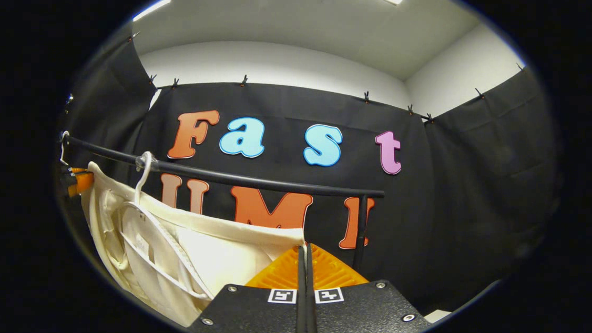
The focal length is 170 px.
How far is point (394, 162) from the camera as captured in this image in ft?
2.953

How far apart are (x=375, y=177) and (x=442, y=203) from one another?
1.837ft

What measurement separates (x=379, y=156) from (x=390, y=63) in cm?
224.0

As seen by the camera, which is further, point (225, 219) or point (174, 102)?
point (174, 102)

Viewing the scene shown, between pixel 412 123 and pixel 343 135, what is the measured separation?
664 millimetres

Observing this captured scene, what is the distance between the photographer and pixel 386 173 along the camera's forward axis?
34.20 inches

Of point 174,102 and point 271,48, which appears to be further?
point 271,48

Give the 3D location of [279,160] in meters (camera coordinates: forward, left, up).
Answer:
(0.820, 0.079, 0.035)

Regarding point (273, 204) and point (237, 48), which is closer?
point (273, 204)

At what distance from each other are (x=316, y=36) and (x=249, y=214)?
247.4cm

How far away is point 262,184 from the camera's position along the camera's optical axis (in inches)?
10.44

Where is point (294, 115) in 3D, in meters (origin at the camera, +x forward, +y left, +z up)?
(0.928, 0.009, 0.329)

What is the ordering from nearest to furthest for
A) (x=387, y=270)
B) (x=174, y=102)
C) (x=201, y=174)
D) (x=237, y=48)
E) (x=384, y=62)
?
(x=201, y=174), (x=387, y=270), (x=174, y=102), (x=237, y=48), (x=384, y=62)

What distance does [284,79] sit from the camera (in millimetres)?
1639

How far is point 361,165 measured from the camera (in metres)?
0.865

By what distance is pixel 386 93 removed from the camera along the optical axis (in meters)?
1.959

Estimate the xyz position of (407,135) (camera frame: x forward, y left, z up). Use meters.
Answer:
(0.986, -0.787, 0.247)

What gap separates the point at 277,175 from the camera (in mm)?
797

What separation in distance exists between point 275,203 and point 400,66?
2875 mm

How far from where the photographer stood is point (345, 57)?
2017mm

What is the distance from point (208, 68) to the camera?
4.604 feet

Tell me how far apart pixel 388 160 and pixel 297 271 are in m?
0.982

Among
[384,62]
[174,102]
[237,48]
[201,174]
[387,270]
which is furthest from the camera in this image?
[384,62]
